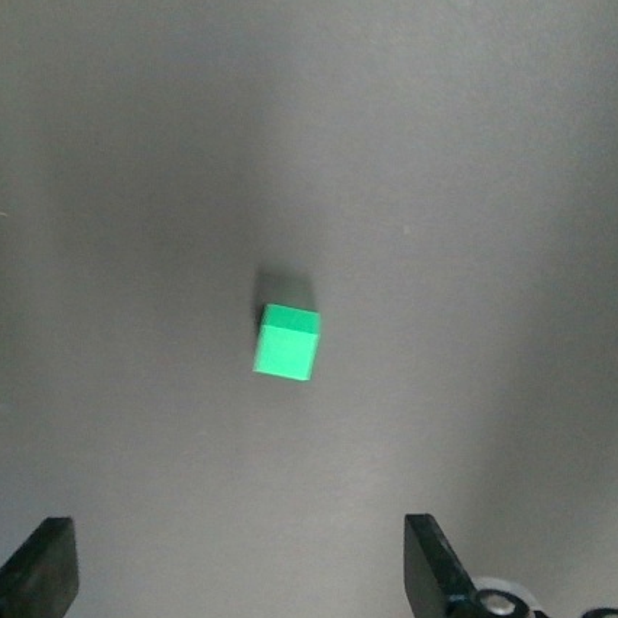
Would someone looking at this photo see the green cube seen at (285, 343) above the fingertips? Yes.
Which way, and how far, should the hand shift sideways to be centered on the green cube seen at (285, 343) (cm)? Laterally, the green cube seen at (285, 343) lies away from the gripper tips by 1.5 centimeters right.
